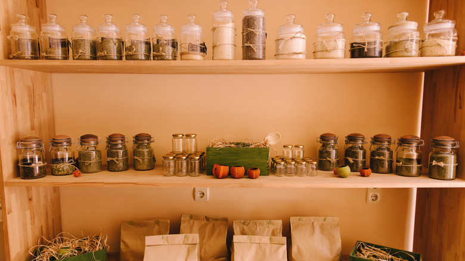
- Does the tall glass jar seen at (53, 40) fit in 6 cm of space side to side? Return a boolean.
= false
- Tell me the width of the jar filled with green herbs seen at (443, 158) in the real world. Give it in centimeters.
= 12.5
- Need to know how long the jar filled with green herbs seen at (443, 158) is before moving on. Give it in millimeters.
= 191
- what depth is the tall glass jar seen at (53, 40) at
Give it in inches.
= 56.5
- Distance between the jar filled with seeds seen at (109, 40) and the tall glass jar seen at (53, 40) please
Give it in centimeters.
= 25.9
